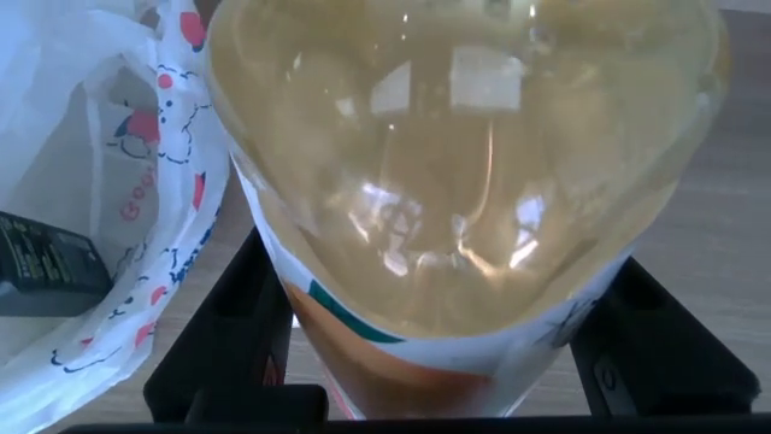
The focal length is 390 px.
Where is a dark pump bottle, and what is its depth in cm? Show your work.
Position in the image: (54, 276)
Edge pixels: (56, 228), (56, 316)
Apparent span = 316 − 228 = 88 px
Physical span ≈ 6.7 cm
Depth = focal length × physical span / apparent span = 390 × 6.7 / 88 = 29.7 cm
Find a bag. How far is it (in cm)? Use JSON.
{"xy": [116, 162], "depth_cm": 35.6}
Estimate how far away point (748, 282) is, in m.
0.37
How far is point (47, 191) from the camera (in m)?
0.34
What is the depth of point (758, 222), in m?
0.39
